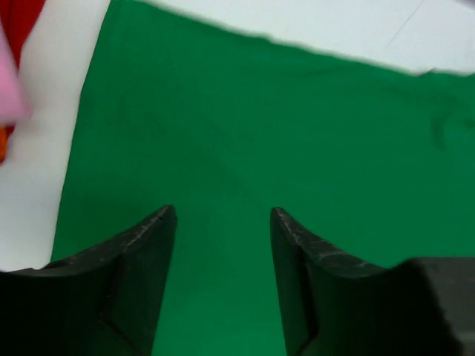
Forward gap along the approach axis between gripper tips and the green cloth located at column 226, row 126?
The gripper's remaining advance to be level with the green cloth located at column 226, row 126 is 15.3 cm.
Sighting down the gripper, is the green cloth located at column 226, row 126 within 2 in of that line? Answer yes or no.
No.
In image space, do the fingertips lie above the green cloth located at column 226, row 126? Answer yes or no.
No.
